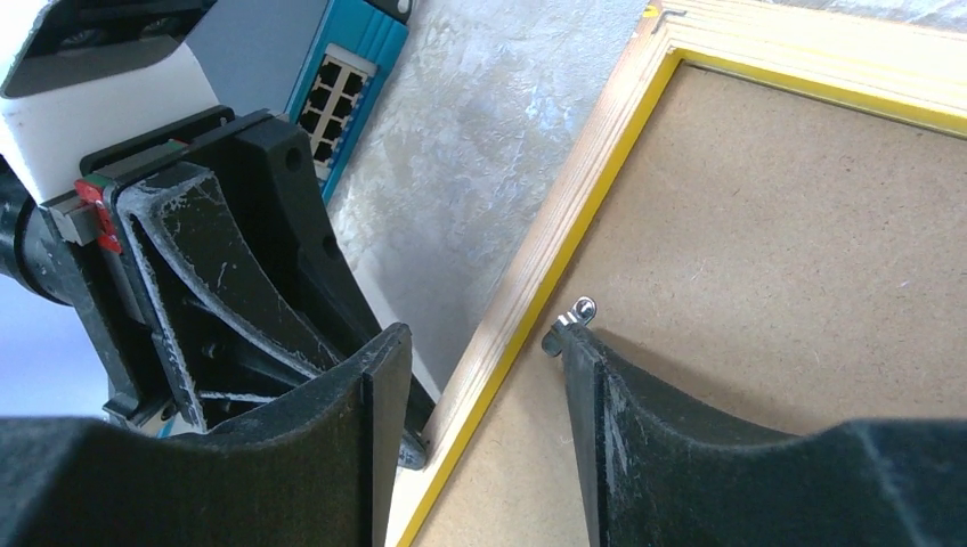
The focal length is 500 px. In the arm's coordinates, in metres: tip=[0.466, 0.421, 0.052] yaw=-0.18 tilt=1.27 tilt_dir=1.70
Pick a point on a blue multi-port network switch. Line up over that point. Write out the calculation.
Blue multi-port network switch: at (297, 56)
Going straight down, the gripper lands at: (520, 337)
Gap right in the image ≈ -0.121 m
Gap up in the image ≈ 0.154 m
Image right, in the arm's axes = (cos(yaw), sin(yaw)) = (cos(-0.18), sin(-0.18)) = (0.984, -0.179)
Image up, in the arm's axes = (-sin(yaw), cos(yaw)) = (0.179, 0.984)
Move = gap right × image right + gap up × image up = -0.121 × (0.984, -0.179) + 0.154 × (0.179, 0.984) = (-0.091, 0.173) m
Goal = tip + move = (0.466, 0.421) + (-0.091, 0.173) = (0.375, 0.594) m
Distance to move = √((-0.091)² + 0.173²) = 0.195 m
Lined up before the move (within 0.02 m)? 0.195 ≥ 0.02, so no
